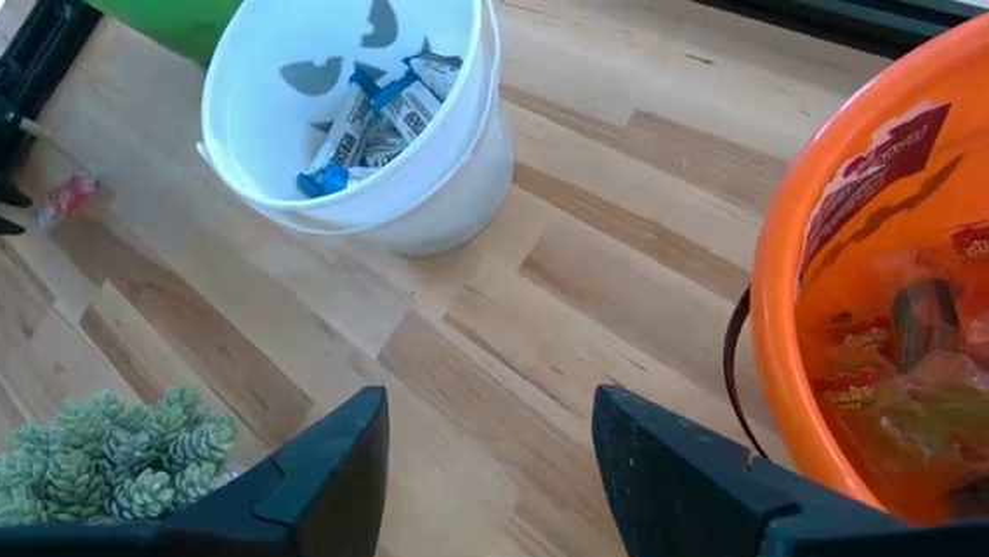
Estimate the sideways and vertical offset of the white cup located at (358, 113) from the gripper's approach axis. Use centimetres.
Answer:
Left 6 cm, then up 5 cm.
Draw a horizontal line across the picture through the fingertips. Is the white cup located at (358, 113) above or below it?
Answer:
Above.
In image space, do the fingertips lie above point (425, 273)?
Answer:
No.
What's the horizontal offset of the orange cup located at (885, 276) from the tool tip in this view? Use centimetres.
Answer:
Right 17 cm.
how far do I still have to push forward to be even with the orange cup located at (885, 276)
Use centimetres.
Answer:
Around 13 cm.
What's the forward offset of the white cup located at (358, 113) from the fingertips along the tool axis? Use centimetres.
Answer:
Around 27 cm.
